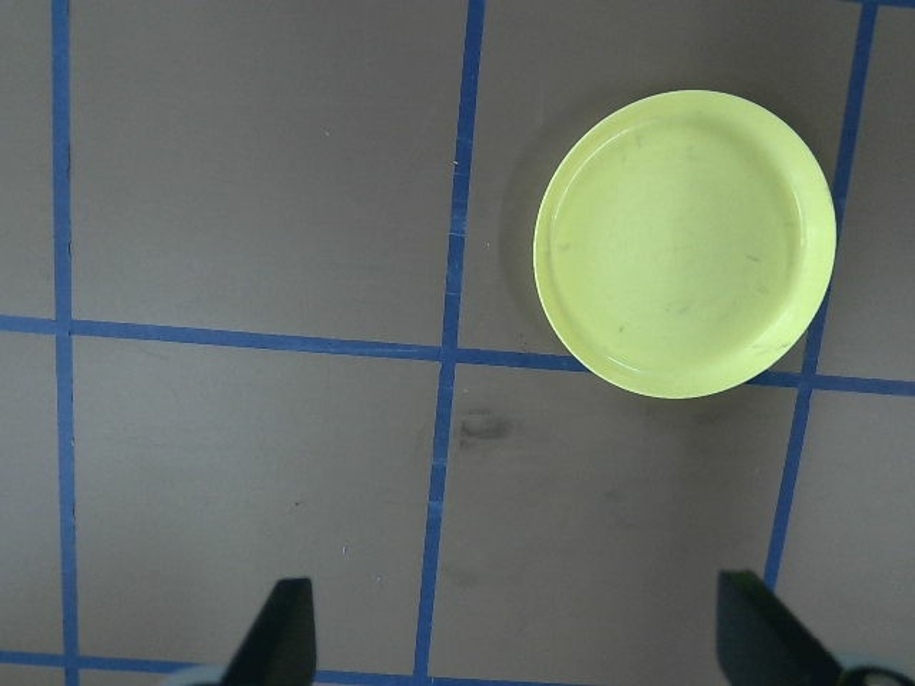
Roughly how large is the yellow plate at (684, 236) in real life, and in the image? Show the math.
Physical size ≈ 18.5 cm
Edges: (684, 92), (684, 396)
Apparent size = 396 − 92 = 304 px
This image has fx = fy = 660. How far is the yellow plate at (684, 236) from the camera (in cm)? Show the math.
Distance = focal length × physical size ÷ apparent size = 660 × 18.5 ÷ 304 = 40.2 cm
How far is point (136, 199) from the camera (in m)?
0.404
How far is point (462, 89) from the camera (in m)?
0.397
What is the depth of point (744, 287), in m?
0.419
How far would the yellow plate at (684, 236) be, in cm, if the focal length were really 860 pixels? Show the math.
Distance = focal length × physical size ÷ apparent size = 860 × 18.5 ÷ 304 = 52.3 cm
